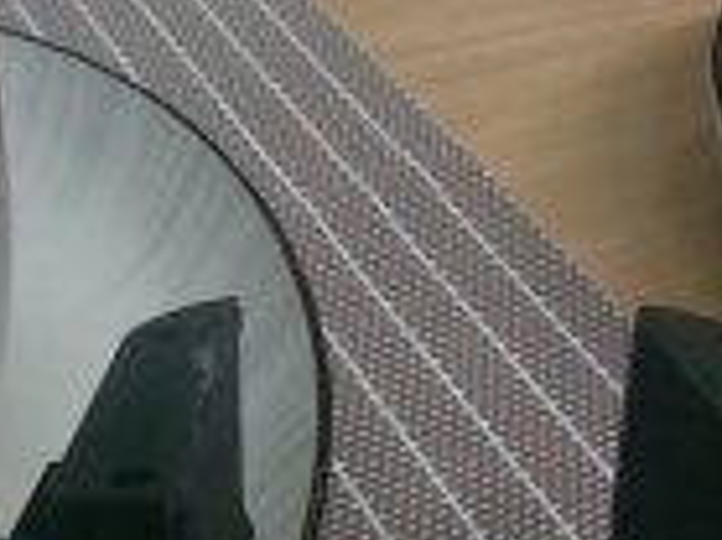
Operator: Along the optical axis, what's the offset from pixel (693, 423) to pixel (283, 64)? A rough figure will do.
Robot: 165 mm.
Operator: Out of pixel (506, 137) and pixel (28, 319), which is closer in?
Robot: Pixel (28, 319).
Operator: So how far away from us is pixel (438, 454) in this picture? A rough figure will do.
Robot: 180 mm.
Operator: Please tell me the depth of pixel (594, 90) as seen from the camera. A rough figure will do.
Robot: 257 mm.
Operator: i need the depth for pixel (397, 298)
A rough figure will do.
Robot: 205 mm.
